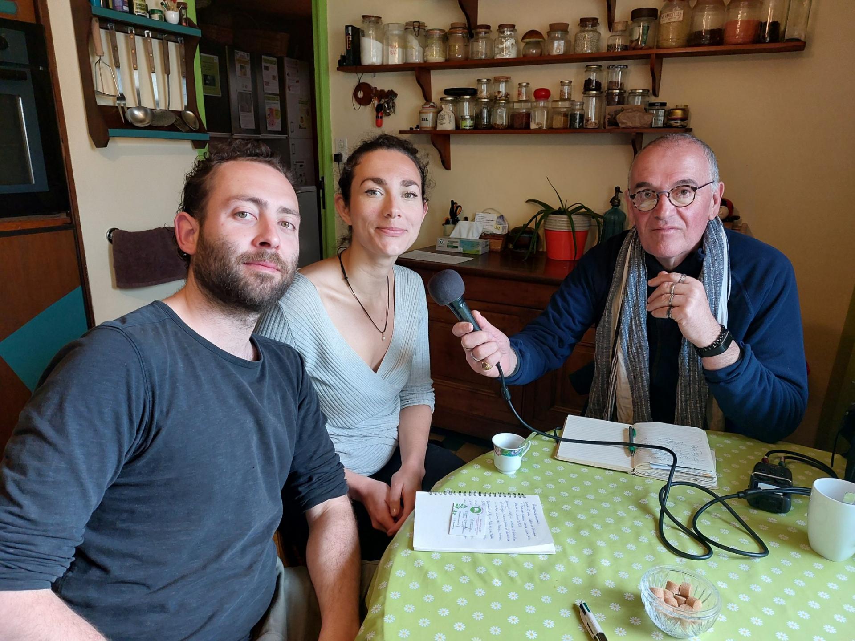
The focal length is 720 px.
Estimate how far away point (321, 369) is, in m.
1.526
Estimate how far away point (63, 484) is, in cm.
94.5
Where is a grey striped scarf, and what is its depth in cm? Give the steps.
Pixel: (634, 346)
Edges: (626, 421), (716, 216)
Apparent size = √((716 - 626)² + (421 - 216)²) = 224 px
Actual size ≈ 49.1 cm
Depth = focal length × actual size / apparent size = 720 × 49.1 / 224 = 157.8 cm
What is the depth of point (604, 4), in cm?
247.0
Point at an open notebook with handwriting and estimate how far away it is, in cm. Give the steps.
Pixel: (642, 456)
Edges: (562, 434), (714, 460)
Apparent size = √((714 - 562)² + (460 - 434)²) = 154 px
Actual size ≈ 27.2 cm
Depth = focal length × actual size / apparent size = 720 × 27.2 / 154 = 127.2 cm
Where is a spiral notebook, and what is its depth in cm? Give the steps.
Pixel: (481, 524)
Edges: (417, 521), (548, 527)
Apparent size = √((548 - 417)² + (527 - 521)²) = 131 px
Actual size ≈ 19.7 cm
Depth = focal length × actual size / apparent size = 720 × 19.7 / 131 = 108.3 cm
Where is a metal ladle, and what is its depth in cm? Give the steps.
Pixel: (139, 109)
Edges: (131, 29), (140, 126)
Apparent size = √((140 - 131)² + (126 - 29)²) = 97 px
Actual size ≈ 31.7 cm
Depth = focal length × actual size / apparent size = 720 × 31.7 / 97 = 235.3 cm
